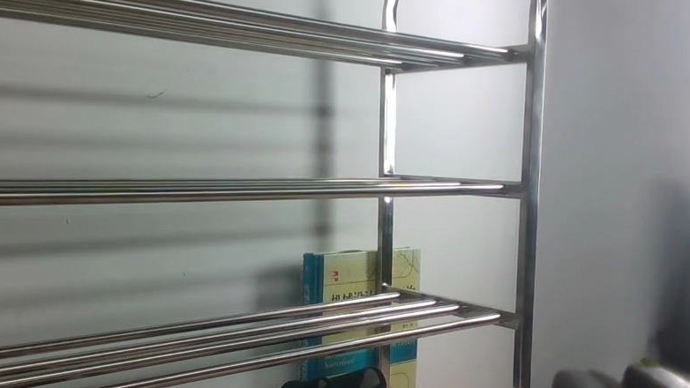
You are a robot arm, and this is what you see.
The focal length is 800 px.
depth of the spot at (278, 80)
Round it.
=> 96 cm
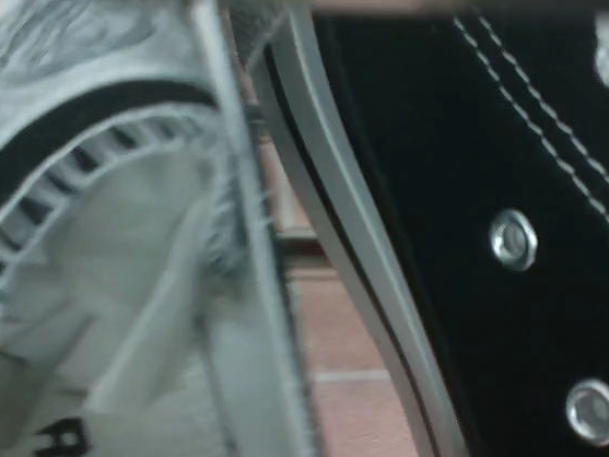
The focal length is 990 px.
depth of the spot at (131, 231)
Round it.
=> 12 cm
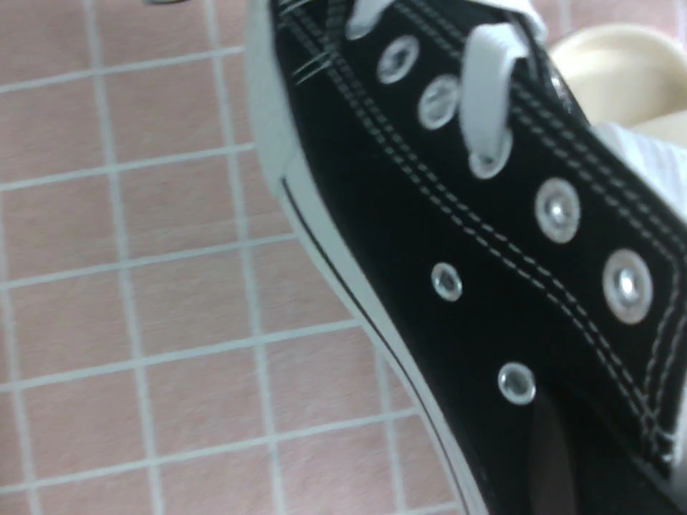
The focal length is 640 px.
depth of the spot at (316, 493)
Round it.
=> 26 cm
